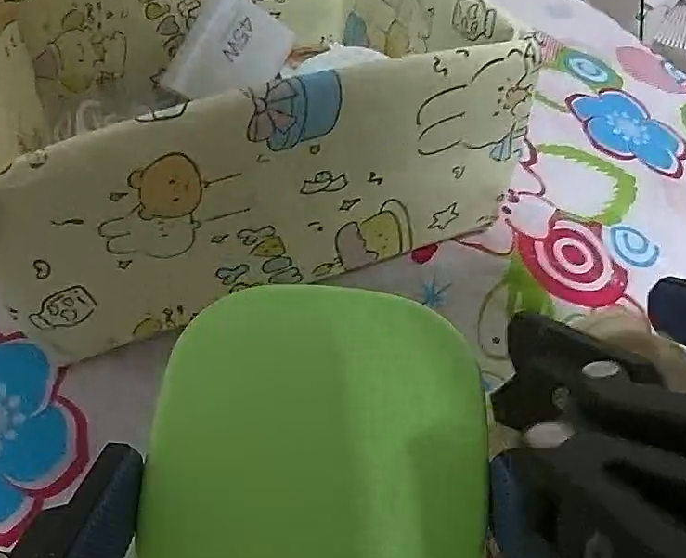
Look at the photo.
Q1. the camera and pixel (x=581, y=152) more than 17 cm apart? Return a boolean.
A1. true

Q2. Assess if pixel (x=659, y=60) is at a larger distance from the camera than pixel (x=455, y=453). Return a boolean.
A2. true

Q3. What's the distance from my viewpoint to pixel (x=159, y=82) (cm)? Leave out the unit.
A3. 28

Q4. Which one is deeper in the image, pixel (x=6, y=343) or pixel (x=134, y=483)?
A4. pixel (x=6, y=343)

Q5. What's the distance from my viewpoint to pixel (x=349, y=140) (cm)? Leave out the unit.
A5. 17

